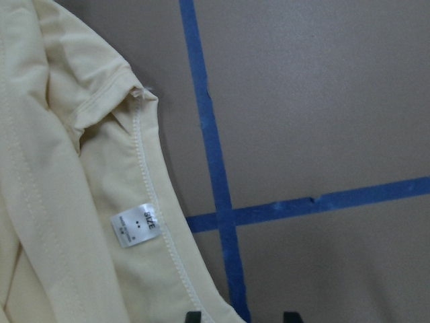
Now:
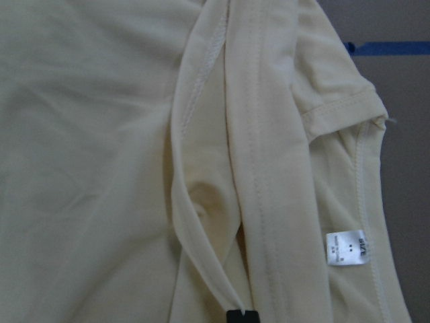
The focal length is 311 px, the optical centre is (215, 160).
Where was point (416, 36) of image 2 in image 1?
out of view
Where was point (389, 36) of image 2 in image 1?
out of view
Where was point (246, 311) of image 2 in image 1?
out of view
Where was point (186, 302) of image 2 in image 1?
out of view
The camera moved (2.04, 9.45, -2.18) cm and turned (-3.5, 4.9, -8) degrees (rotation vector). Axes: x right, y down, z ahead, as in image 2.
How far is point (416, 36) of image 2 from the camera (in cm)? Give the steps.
In image 1: out of view, so can't triangulate
Estimated depth ≈ 21.7 cm
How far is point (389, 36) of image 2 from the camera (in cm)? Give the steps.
In image 1: out of view, so can't triangulate
Estimated depth ≈ 21.6 cm
